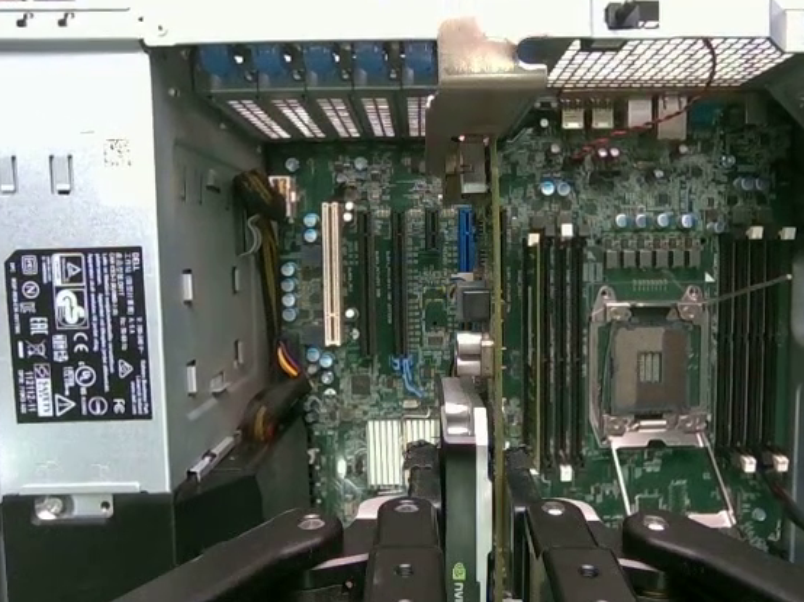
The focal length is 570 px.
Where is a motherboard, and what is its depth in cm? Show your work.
Pixel: (645, 235)
Endpoints: (283, 322), (787, 322)
Size in the image = 787 - 283 = 504 px
Real size ≈ 31.9 cm
Distance from the camera = focal length × real size / size in the image = 570 × 31.9 / 504 = 36.1 cm
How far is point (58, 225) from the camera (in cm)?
20.6
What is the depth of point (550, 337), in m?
0.36
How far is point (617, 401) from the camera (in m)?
0.36
